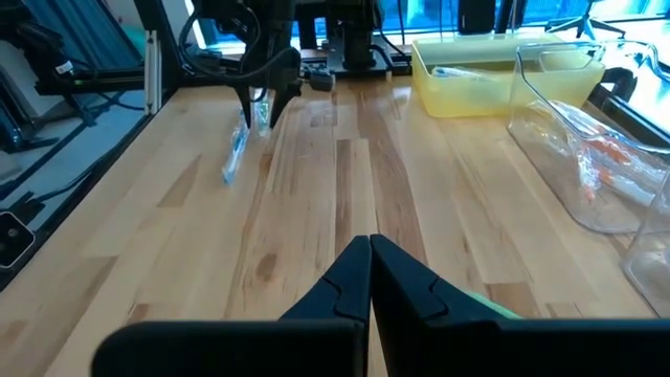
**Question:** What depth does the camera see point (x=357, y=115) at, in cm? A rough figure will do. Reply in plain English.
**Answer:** The z-distance from the camera to point (x=357, y=115) is 54 centimeters.

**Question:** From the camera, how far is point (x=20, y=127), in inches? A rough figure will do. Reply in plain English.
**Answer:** Relative to the camera, point (x=20, y=127) sits at a depth of 88 inches.

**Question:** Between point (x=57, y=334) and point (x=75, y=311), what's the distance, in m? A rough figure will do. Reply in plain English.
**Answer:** The Euclidean distance from point (x=57, y=334) to point (x=75, y=311) measures 0.02 meters.

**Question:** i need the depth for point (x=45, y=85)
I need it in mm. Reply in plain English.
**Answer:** Looking through the camera, point (x=45, y=85) is about 655 millimeters away.

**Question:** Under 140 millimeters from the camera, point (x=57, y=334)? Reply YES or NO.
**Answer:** NO

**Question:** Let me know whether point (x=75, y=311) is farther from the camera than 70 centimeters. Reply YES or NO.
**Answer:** NO

